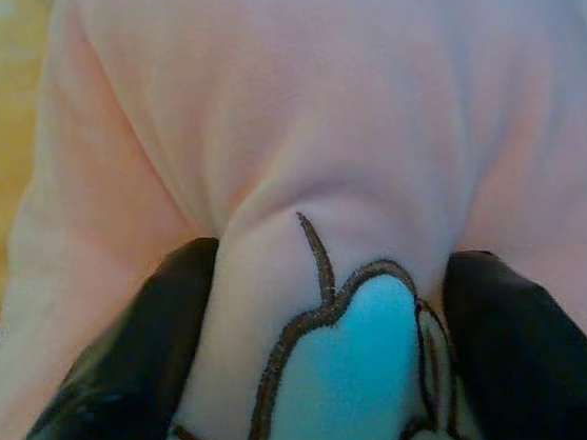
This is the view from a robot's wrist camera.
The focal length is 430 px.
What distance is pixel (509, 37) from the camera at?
About 9.0 centimetres.

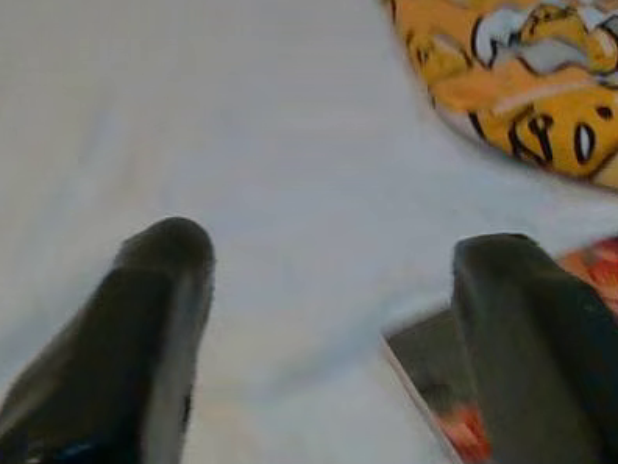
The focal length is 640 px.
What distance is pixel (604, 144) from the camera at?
About 40.6 centimetres.

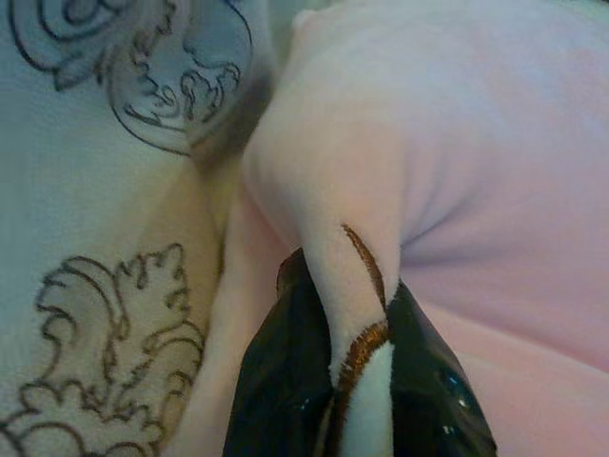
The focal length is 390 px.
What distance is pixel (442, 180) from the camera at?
About 10.2 centimetres.

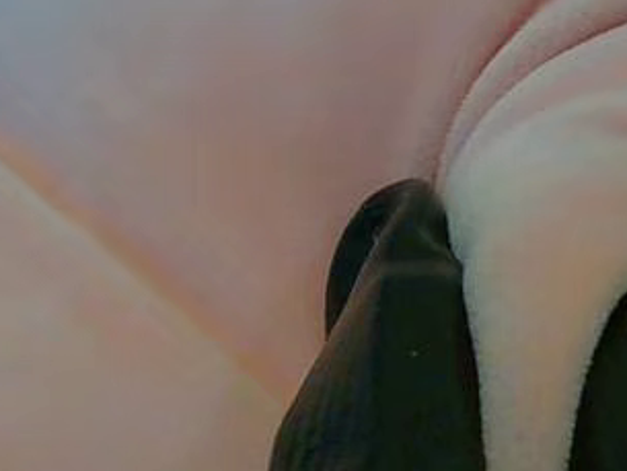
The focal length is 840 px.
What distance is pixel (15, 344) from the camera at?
About 10.9 centimetres.

